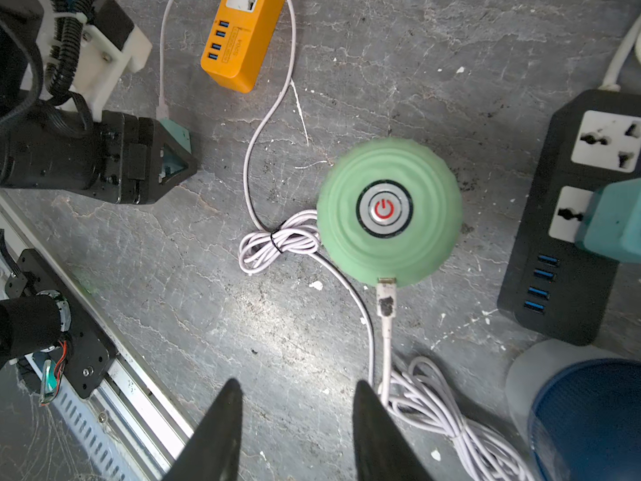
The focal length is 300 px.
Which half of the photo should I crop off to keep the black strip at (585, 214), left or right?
left
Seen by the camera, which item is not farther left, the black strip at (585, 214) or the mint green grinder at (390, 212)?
the black strip
